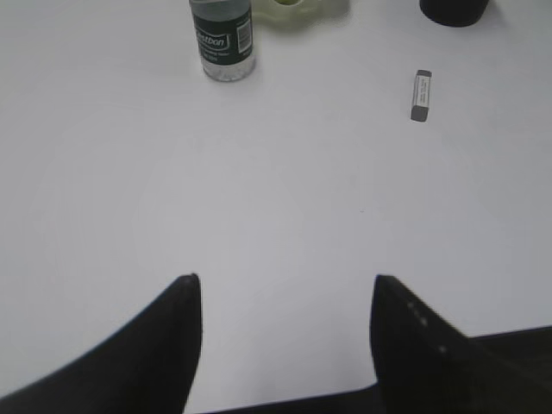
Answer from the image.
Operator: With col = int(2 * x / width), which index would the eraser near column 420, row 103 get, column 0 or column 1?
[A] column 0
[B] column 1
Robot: [B]
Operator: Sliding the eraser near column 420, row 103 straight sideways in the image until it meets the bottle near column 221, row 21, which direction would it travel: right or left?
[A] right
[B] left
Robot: [B]
